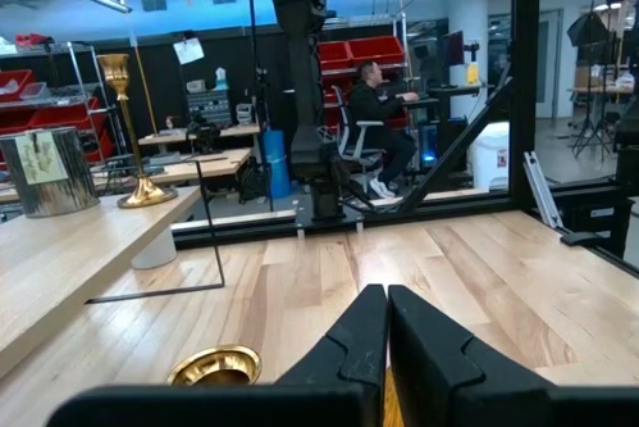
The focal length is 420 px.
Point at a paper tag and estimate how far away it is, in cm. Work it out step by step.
Location: (40, 158)
Edge pixels: (36, 135), (46, 181)
Size in the image = √((46 - 36)² + (181 - 135)²) = 47 px
Physical size ≈ 5.0 cm
Depth = focal length · physical size / size in the image = 420 · 5.0 / 47 = 44.7 cm
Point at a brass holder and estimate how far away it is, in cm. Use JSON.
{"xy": [147, 196], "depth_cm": 47.3}
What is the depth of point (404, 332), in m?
0.084
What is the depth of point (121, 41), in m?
4.378
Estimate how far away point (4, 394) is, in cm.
40.2
